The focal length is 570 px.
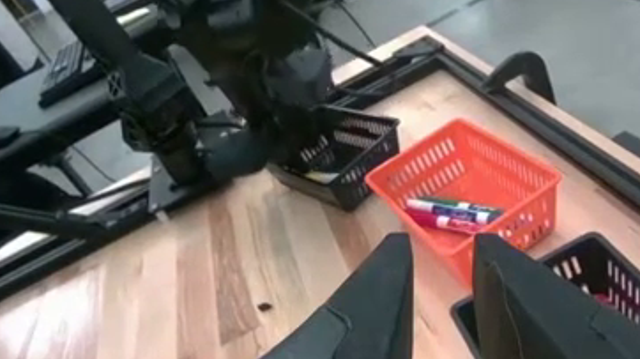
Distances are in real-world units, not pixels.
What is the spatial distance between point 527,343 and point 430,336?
372 mm

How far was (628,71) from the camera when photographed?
2.035 meters

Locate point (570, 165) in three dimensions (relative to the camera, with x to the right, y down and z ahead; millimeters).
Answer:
(229, -13, 502)

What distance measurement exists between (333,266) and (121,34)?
371 millimetres

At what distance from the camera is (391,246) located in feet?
0.325

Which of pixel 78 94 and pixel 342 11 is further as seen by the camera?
pixel 342 11

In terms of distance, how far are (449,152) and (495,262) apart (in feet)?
1.554

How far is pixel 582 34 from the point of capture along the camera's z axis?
2.395m

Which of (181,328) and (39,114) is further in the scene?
(39,114)

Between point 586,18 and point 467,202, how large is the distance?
238.5 centimetres

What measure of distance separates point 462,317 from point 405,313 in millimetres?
304

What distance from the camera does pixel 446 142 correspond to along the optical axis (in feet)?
1.800

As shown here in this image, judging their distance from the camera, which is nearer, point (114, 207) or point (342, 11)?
point (114, 207)

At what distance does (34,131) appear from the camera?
43.41 inches

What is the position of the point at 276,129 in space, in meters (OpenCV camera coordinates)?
(-0.046, -0.055, 0.640)

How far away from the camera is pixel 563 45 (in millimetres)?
2387

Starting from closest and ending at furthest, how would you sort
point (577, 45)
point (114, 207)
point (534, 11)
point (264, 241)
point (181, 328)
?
point (181, 328), point (264, 241), point (114, 207), point (577, 45), point (534, 11)

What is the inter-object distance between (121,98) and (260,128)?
18.2cm

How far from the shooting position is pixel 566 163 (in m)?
0.506

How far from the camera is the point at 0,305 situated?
770mm

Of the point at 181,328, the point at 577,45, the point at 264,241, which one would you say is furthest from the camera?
the point at 577,45

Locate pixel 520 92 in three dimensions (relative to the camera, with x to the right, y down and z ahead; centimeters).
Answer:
(22.4, -9.6, 61.5)

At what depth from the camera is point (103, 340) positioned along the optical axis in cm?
61.4
